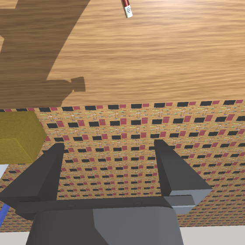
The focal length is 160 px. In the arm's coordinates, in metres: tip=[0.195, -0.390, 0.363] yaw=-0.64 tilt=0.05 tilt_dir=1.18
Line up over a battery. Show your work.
Battery: pixel (127, 8)
Where the gripper would land: (115, 39)
Gap right in the image ~ 0.026 m
Gap up in the image ~ 0.054 m
Image right, in the arm's axes = (cos(yaw), sin(yaw)) = (cos(-0.64), sin(-0.64)) = (0.802, -0.597)
Image up, in the arm's axes = (-sin(yaw), cos(yaw)) = (0.597, 0.802)
Move = gap right * image right + gap up * image up = 0.026 * (0.802, -0.597) + 0.054 * (0.597, 0.802) = (0.053, 0.028) m
Target = tip + move = (0.195, -0.390) + (0.053, 0.028) = (0.248, -0.362) m
Length of the move = sqrt(0.053**2 + 0.028**2) = 0.060 m
Lined up before the move (within 0.02 m)? 0.060 >= 0.02, so no
